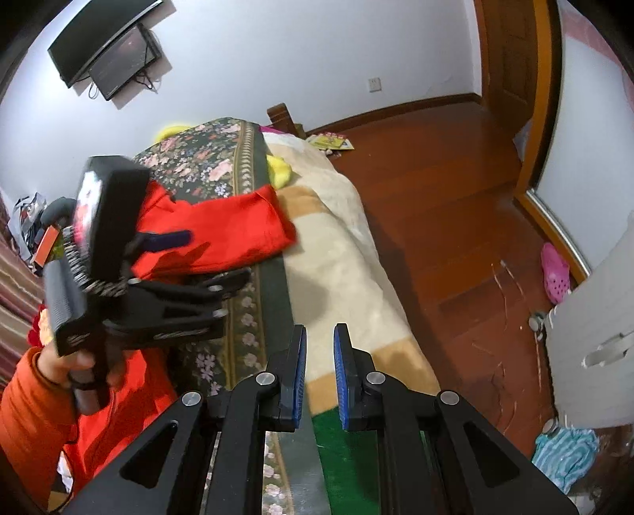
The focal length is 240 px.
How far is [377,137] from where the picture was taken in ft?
4.14

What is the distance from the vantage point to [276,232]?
0.25 m

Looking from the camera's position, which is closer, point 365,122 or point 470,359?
point 470,359

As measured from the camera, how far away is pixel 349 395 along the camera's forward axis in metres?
0.07

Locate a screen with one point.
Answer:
(111, 55)

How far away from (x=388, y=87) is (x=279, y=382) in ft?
5.64

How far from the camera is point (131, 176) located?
0.08m

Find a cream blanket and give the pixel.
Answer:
(337, 253)

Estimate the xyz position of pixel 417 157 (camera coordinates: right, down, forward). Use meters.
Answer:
(0.502, -0.562, 1.079)

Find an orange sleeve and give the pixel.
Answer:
[23,415]

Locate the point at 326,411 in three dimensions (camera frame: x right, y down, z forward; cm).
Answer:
(0.5, 10.8, 15.9)

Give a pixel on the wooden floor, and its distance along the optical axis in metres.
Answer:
(436,166), 1.005 metres

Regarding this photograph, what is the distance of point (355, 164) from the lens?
3.854 ft

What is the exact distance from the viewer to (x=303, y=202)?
30.0 centimetres

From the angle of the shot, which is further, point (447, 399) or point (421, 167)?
point (421, 167)

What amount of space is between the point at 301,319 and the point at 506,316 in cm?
71.8

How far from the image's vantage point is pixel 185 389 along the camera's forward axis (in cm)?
18.4

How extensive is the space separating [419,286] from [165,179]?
0.80 meters

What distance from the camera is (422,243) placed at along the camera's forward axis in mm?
821

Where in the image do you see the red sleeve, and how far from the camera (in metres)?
(230, 234), 0.268 metres
